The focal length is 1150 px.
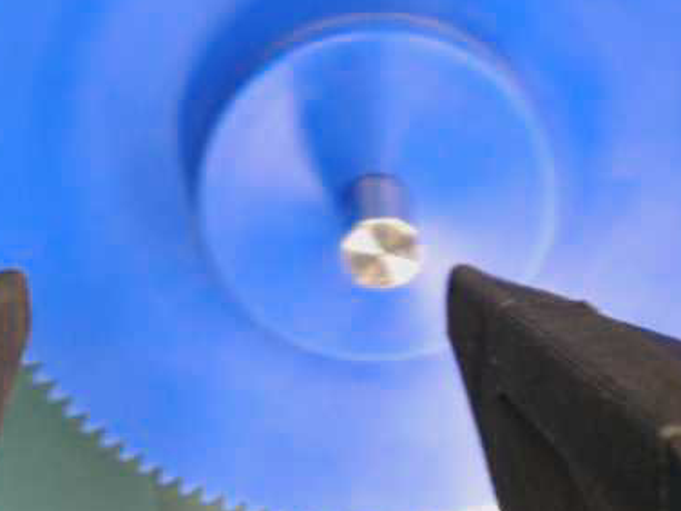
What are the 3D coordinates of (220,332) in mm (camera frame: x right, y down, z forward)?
(-22, 14, 211)

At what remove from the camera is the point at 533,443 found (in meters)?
0.14

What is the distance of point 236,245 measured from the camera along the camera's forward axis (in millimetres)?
195

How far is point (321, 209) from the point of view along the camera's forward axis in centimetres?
19.2

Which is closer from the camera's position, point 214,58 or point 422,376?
point 214,58

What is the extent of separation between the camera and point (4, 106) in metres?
0.19

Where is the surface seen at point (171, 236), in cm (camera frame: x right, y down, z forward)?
(-3.0, -0.3, 20.2)

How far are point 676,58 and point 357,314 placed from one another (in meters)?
0.07

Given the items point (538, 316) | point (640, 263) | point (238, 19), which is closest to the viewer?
point (538, 316)

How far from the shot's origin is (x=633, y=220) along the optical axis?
0.20 metres

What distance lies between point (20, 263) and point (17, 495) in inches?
4.36

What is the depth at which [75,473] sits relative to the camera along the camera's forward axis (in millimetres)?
291

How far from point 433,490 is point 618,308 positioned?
2.04 inches

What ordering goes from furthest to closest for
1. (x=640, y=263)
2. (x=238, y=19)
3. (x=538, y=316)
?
(x=640, y=263)
(x=238, y=19)
(x=538, y=316)

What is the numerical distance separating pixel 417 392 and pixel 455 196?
4.4cm

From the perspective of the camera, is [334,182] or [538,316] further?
[334,182]

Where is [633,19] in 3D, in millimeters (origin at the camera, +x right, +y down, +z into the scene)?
(47, -38, 188)

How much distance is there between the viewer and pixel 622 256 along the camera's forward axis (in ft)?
0.68

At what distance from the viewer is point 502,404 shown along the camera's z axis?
0.14 meters

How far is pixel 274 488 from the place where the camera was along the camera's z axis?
22.8 centimetres

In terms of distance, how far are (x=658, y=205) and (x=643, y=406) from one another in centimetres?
10.3

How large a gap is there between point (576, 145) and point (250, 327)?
0.216ft

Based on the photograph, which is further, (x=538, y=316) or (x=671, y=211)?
(x=671, y=211)
